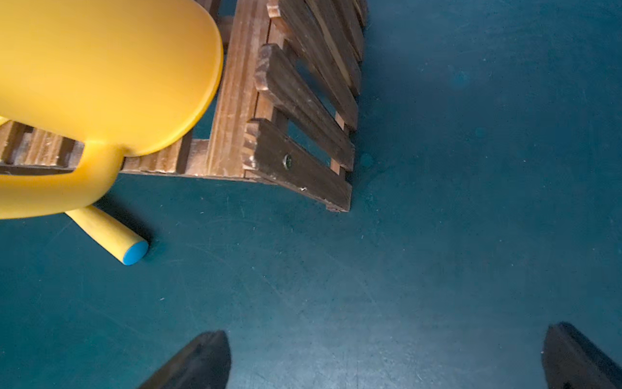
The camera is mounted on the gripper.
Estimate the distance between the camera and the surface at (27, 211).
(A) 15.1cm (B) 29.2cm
(A)
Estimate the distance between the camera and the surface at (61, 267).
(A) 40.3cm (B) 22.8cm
(A)
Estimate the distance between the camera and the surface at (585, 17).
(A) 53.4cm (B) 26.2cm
(B)
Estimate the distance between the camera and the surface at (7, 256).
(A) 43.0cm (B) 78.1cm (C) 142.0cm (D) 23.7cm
(A)
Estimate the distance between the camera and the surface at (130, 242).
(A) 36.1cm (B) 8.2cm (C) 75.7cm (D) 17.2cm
(A)
